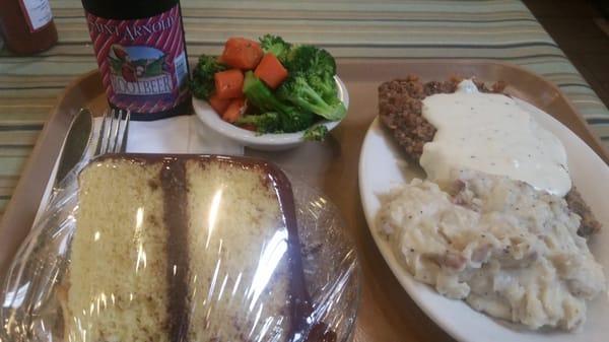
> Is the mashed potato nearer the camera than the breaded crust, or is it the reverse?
The mashed potato sits closer.
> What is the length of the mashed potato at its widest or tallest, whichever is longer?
Around 4.8 inches long.
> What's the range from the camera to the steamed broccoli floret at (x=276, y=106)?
Looks like 20.1 inches.
